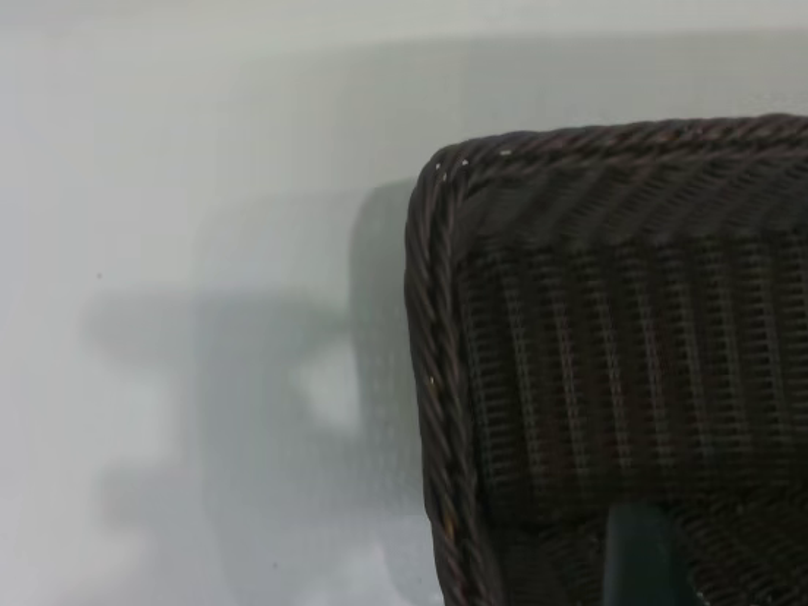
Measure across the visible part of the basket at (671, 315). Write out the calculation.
Real size ≈ 18.4 cm
Edge pixels: (666, 121), (691, 572)
Apparent size = sqrt((691 - 666)^2 + (572 - 121)^2) = 452 px
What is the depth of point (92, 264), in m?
0.379
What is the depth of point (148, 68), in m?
0.388
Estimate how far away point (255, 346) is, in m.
0.395
